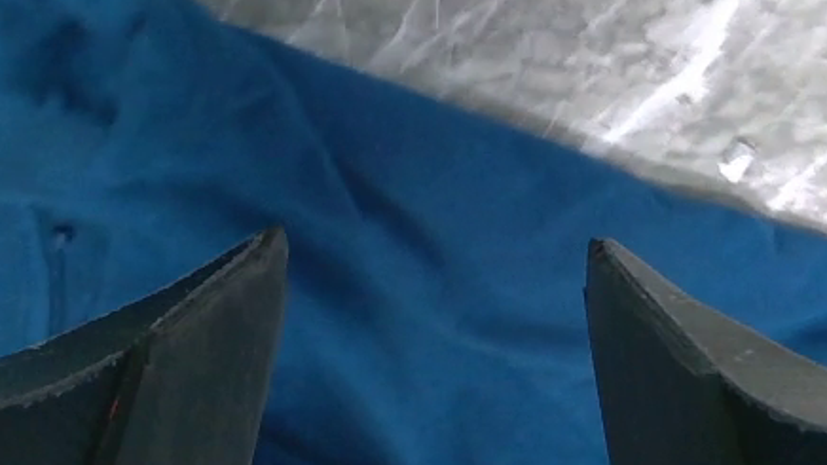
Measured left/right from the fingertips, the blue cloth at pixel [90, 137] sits 3.1 in left.
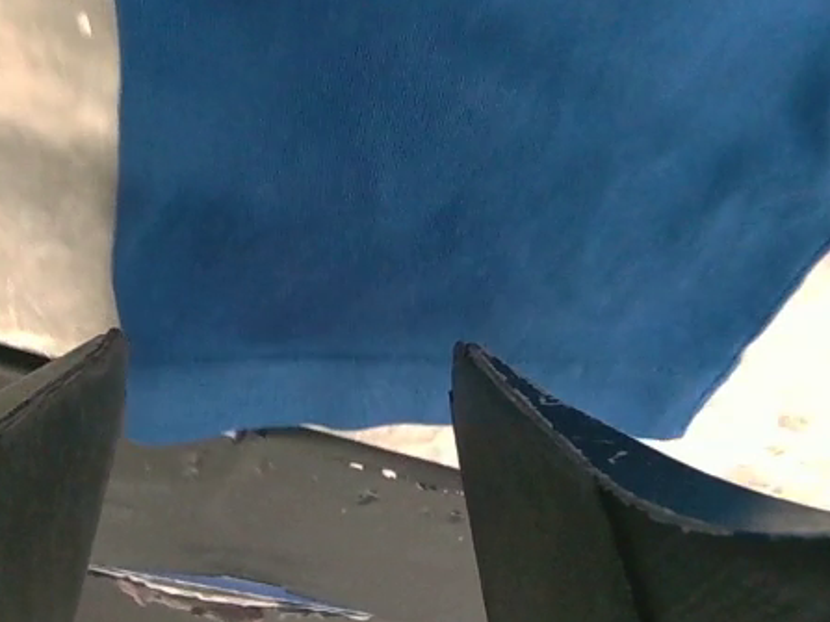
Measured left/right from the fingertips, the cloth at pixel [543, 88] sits 2.1 in right.
